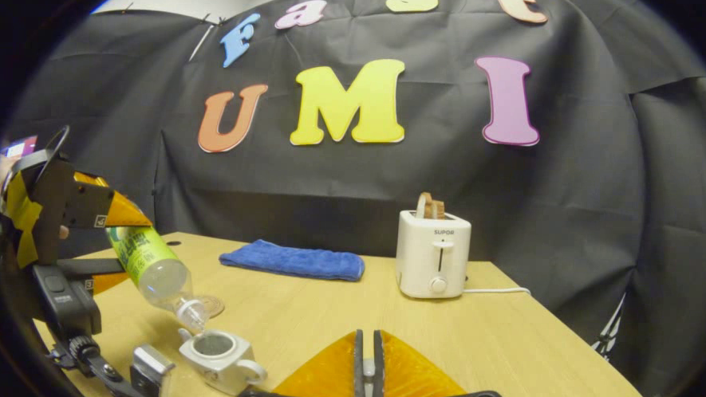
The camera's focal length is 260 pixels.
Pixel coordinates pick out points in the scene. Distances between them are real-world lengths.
**How far apart, point to point, are the point at <414, 191> and the point at <442, 96>? A rough figure will do. Don't use digits.**
Thirty-one centimetres.

**I'd like the distance from the camera to the white toaster. A rough figure will do. Don't use digits.**
Forty-one centimetres.

**Which is nearer to us in this shot, the point at <310, 163> or the wooden table at <498, 342>?**
The wooden table at <498, 342>.

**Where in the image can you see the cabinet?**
Not in this picture.

**the point at <305, 190> or the point at <366, 279> nearer to camera**
The point at <366, 279>.

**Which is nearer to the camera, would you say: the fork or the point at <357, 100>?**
Not in the image.

**Give the pixel coordinates of the folded blue cloth.**
<293, 261>

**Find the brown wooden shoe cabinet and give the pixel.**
No brown wooden shoe cabinet in view.

